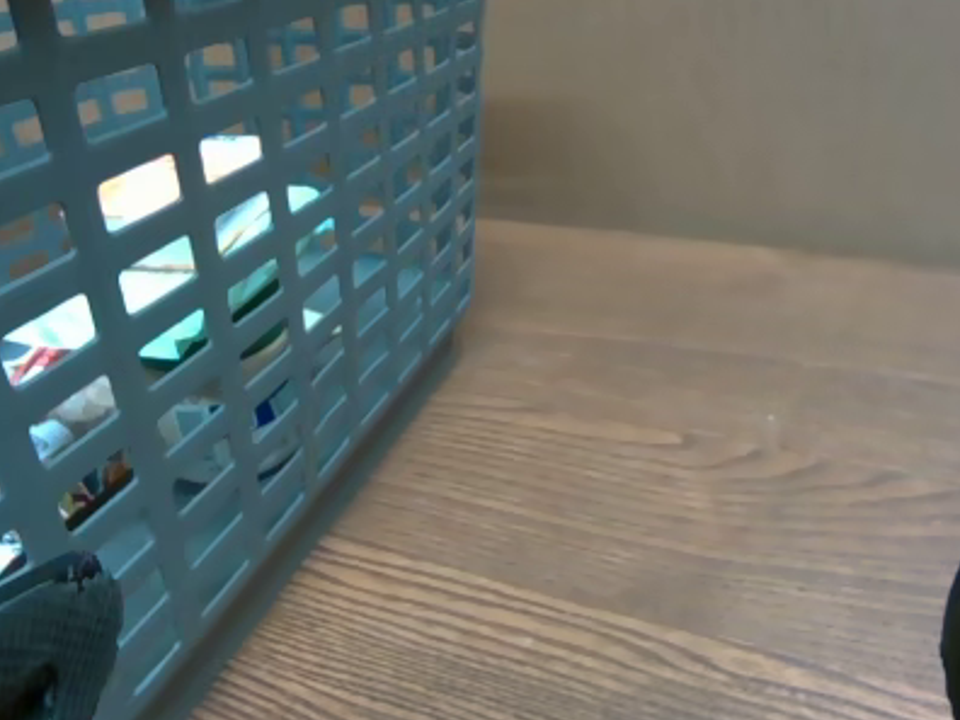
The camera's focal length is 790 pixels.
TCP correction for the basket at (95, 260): left: 102 millimeters / up: 1 millimeter
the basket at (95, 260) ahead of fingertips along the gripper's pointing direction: 106 millimeters
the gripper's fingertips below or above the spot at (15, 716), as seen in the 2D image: above
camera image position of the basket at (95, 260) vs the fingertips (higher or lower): higher
